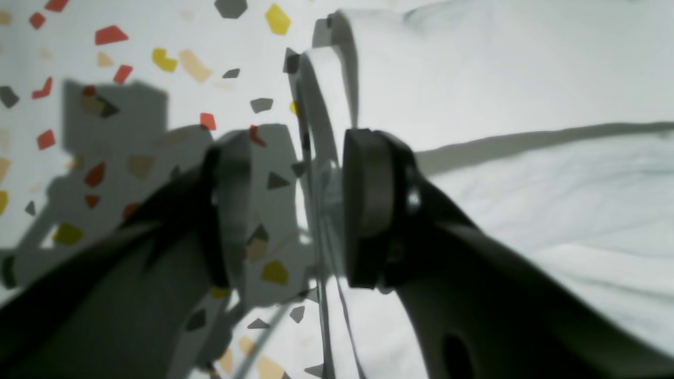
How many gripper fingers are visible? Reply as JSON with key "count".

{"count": 2}

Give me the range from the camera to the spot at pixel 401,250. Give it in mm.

Roughly 87 millimeters.

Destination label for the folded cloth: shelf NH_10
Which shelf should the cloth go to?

The cloth should go to shelf NH_10.

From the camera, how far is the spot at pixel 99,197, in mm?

160 millimeters from the camera.

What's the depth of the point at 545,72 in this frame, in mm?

The camera is 190 millimeters from the point at 545,72.

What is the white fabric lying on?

A white surface with coloured speckles

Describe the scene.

A dark, blurry two-fingered gripper reaches in over the edge of a folded white cloth. The cloth lies on a white surface scattered with red, yellow, beige and grey chips. Shadows fall across the surface on the left.

